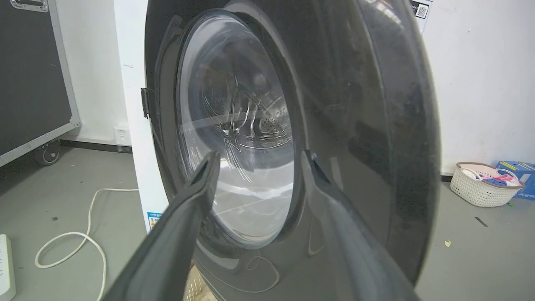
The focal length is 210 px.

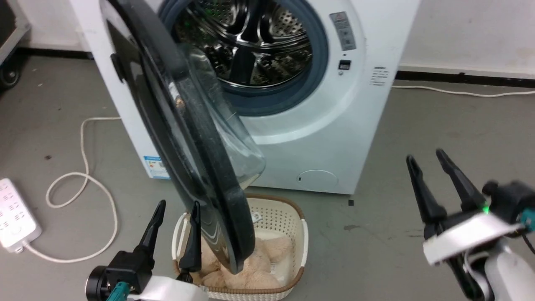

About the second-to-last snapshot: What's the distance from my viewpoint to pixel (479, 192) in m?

1.000 meters

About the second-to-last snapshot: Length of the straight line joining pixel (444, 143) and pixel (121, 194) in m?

1.620 meters

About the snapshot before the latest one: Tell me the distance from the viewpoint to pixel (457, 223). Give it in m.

0.889 meters

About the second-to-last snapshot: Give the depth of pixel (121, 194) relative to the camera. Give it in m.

0.831 meters

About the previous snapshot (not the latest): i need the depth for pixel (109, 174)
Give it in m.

0.940 meters

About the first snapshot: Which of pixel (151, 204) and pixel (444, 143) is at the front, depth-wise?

Pixel (151, 204)

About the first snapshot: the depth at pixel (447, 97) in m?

0.990 meters

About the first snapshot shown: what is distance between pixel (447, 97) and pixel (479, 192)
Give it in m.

0.516 meters

